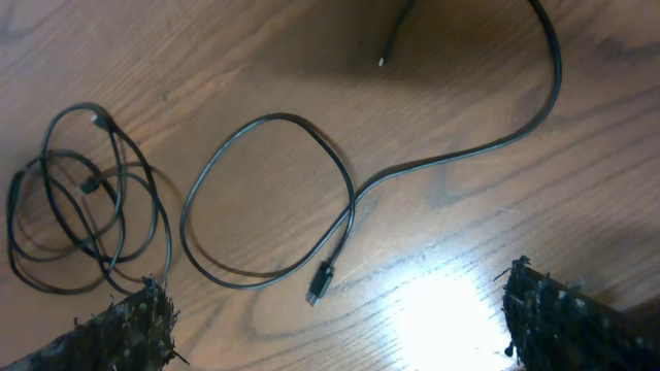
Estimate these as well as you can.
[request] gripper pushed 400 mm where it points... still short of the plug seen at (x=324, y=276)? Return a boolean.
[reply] False
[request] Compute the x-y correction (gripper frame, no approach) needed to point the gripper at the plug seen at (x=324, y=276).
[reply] Left: 4 mm / down: 139 mm
